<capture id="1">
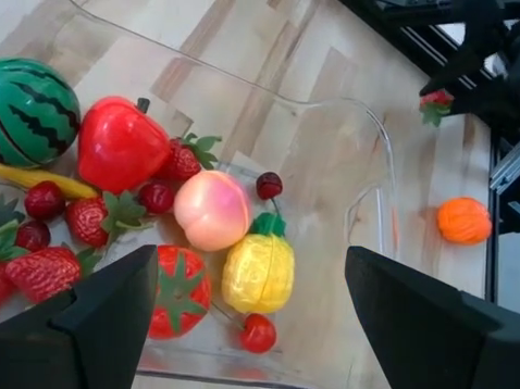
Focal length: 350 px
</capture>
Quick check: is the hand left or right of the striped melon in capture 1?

right

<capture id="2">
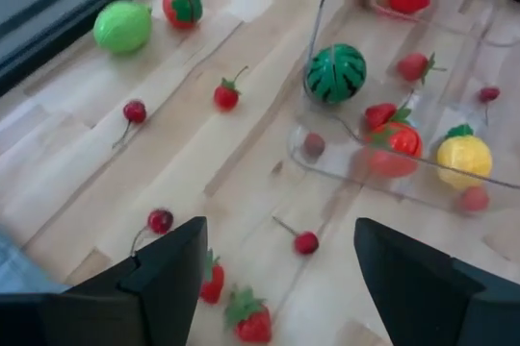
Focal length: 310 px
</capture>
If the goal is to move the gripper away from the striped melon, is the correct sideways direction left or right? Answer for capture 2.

left

